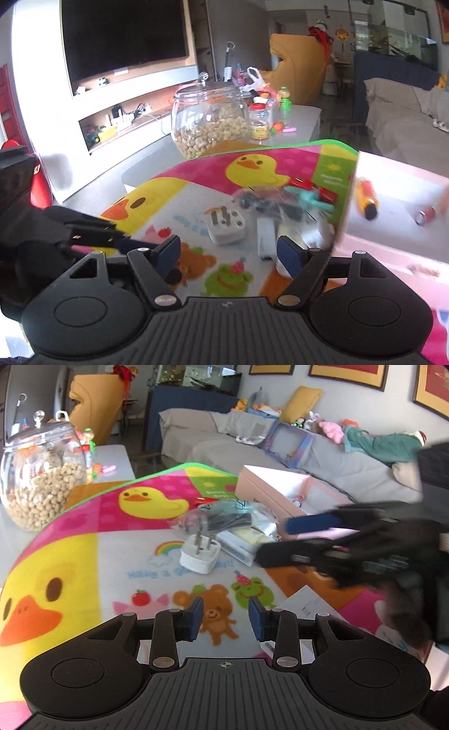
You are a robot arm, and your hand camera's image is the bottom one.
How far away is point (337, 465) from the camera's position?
40.39 inches

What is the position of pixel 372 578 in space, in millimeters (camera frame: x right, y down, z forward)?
(83, 16, 96)

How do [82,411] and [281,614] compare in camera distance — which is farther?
[82,411]

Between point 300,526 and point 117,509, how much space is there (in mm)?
265

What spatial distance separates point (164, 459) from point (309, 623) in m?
1.97

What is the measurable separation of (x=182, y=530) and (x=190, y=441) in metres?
1.28

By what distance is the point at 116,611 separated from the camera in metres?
0.17

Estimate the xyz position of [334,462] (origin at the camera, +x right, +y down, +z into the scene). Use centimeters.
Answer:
(64.6, -51.6, 104.2)

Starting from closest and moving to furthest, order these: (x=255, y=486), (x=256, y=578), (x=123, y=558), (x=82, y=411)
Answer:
(x=123, y=558), (x=256, y=578), (x=255, y=486), (x=82, y=411)

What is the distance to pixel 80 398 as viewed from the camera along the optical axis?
3.508 ft

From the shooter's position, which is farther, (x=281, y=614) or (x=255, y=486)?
(x=255, y=486)

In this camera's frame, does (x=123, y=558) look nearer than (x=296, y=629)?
No

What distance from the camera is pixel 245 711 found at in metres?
0.04

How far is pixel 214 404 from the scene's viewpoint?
1919 millimetres

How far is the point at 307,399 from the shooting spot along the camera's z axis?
3.990ft

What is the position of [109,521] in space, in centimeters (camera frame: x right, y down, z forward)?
(-16.6, -4.2, 26.9)

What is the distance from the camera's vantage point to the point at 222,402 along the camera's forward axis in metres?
1.95

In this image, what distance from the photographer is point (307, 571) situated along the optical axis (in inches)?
11.10

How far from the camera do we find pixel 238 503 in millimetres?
303

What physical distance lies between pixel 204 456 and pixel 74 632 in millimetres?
1159

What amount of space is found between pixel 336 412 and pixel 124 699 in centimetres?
170.9

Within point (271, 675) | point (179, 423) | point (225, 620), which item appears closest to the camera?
point (271, 675)

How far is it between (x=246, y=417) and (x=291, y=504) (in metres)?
1.82
